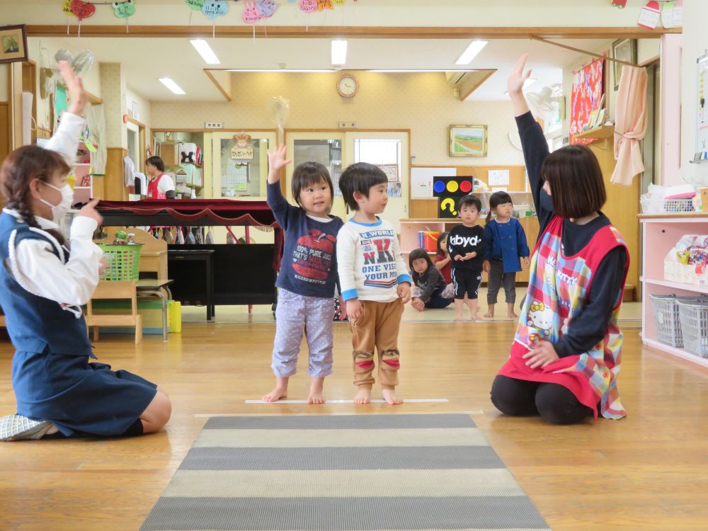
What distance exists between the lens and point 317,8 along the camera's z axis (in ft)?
17.3

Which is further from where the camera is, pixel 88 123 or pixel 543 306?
pixel 88 123

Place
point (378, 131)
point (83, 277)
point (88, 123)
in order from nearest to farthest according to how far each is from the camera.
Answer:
point (83, 277) → point (88, 123) → point (378, 131)

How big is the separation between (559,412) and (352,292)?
83 cm

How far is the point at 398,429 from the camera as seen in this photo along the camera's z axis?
2.33 m

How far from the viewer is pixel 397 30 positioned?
536cm

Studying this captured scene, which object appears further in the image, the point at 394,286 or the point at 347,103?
the point at 347,103

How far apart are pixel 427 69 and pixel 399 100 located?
2374mm

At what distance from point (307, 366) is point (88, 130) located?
228 inches

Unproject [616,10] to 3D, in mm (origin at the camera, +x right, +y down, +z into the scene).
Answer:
(2007, -1948, 5391)

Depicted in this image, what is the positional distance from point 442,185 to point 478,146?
418 cm

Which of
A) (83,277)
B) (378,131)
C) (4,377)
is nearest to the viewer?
(83,277)

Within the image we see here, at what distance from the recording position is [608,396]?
250 centimetres

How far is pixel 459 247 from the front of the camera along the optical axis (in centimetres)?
558

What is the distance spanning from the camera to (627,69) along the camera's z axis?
6.65 metres

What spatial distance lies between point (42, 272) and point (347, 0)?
397cm

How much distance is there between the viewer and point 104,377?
223 cm

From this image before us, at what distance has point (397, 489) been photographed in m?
1.76

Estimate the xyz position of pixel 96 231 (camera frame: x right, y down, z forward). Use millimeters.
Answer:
(-1861, -243, 5094)

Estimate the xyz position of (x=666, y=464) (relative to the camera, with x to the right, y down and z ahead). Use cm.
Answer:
(89, 56, 200)

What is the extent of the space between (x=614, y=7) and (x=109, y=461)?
4998mm

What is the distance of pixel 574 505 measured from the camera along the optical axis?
1682 millimetres
